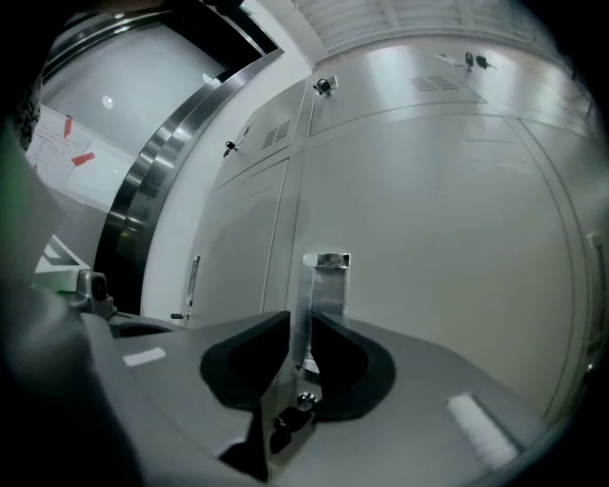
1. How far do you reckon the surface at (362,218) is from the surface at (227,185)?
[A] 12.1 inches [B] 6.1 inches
[A]
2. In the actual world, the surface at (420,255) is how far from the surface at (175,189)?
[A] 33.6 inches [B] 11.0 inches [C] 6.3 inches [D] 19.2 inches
[D]
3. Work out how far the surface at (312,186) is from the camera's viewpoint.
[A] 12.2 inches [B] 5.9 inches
[B]
